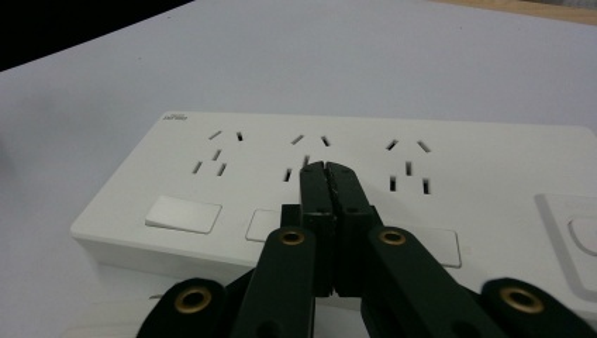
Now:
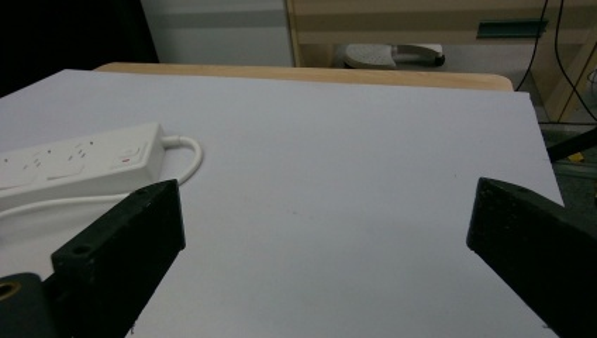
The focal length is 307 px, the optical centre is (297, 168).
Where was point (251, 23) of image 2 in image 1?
out of view
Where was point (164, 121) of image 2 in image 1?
[510, 107]
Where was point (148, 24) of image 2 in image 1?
out of view
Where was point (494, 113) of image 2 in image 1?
out of view
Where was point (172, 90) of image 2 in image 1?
[475, 35]
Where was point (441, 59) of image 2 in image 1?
out of view
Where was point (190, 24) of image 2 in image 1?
out of view
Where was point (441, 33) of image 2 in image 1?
out of view
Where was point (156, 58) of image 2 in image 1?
out of view
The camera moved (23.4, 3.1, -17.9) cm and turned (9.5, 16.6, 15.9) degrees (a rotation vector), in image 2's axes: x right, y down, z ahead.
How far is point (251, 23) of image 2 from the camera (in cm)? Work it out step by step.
Same point in image 1: out of view, so can't triangulate
Depth ≈ 148.9 cm
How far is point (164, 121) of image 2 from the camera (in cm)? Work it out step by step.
Same point in image 1: (510, 107)
Lens distortion: small
Without the rotation = (510, 107) rotated by (-9.5, -16.6, -15.9) degrees = (381, 127)
Parallax in x = 381 - 164 = 217 px
Pixels from centre = 381 - 297 = 84 px
Depth = (focal length · move right - pixels from centre · move ahead) / parallax = (307 · 23.4 - 84 · (-17.9)) / 217 = (7183.8 - (-1503.6)) / 217 = 8687.4 / 217 = 40.0 cm
